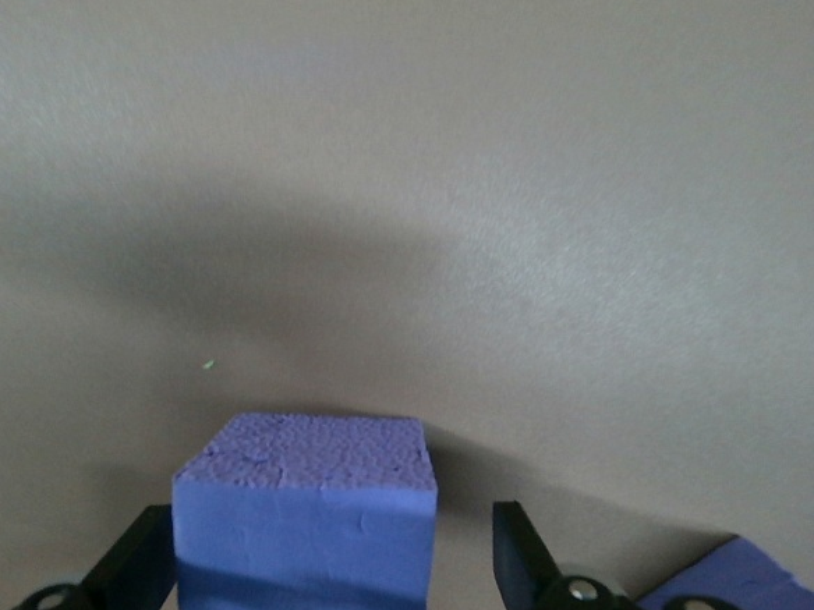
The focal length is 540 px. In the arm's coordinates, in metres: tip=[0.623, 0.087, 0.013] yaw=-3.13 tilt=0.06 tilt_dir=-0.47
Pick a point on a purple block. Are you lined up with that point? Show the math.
Purple block: at (305, 528)
Going straight down, the gripper lands at: (335, 510)
Gap right in the image ≈ -0.001 m
Gap up in the image ≈ 0.016 m, after correcting for the viewing angle (in raw pixels, the point is below the landing spot)
Image right, in the arm's axes = (cos(yaw), sin(yaw)) = (cos(-3.13), sin(-3.13)) = (-1.000, -0.012)
Image up, in the arm's axes = (-sin(yaw), cos(yaw)) = (0.012, -1.000)
Move = gap right × image right + gap up × image up = -0.001 × (-1.000, -0.012) + 0.016 × (0.012, -1.000) = (0.001, -0.016) m
Target = tip + move = (0.623, 0.087) + (0.001, -0.016) = (0.624, 0.071) m
Distance to move = √(0.001² + (-0.016)²) = 0.016 m
Lined up (within 0.02 m)? 0.016 < 0.02, so yes
